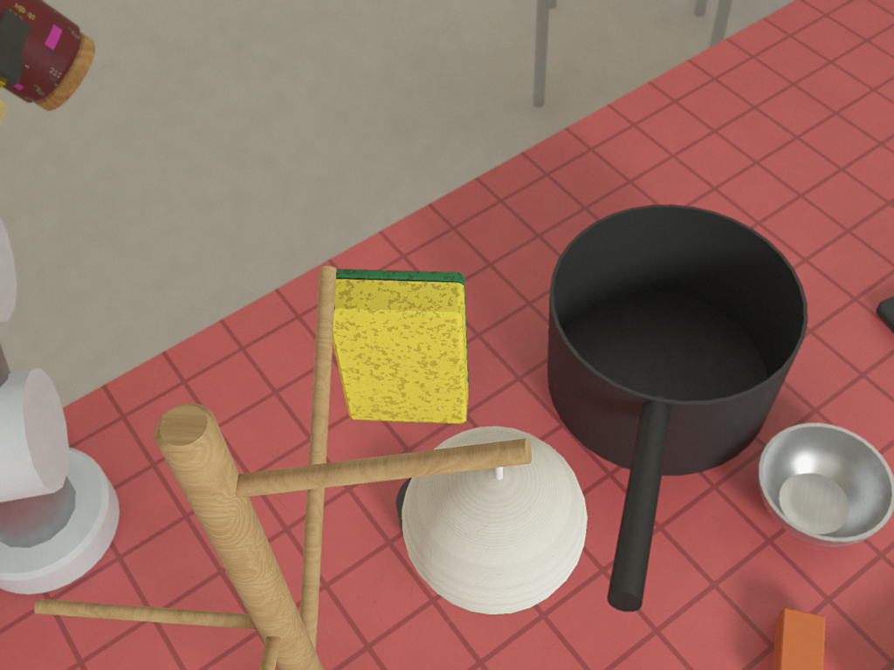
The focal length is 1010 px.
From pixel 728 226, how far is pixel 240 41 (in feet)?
6.586

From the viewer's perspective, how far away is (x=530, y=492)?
286 mm

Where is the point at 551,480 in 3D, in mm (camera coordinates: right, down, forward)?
(30, 42, 292)

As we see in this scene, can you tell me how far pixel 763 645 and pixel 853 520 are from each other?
12.8cm

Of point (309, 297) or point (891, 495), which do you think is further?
point (309, 297)

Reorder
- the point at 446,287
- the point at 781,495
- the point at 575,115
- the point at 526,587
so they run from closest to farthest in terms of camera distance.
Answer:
the point at 526,587, the point at 446,287, the point at 781,495, the point at 575,115

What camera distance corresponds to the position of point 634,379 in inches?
34.63

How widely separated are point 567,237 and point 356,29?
178.1cm

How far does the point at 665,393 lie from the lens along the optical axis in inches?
34.23

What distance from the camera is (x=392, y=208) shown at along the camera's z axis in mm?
2210

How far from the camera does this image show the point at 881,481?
2.567 ft

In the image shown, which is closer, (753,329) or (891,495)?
(891,495)

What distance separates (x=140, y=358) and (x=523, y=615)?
1414 millimetres

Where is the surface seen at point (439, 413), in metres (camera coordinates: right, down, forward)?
(-0.004, 0.044, 0.565)

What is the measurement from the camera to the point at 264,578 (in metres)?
0.344

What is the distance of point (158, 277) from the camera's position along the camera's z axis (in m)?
2.119

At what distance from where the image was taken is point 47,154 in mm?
2355
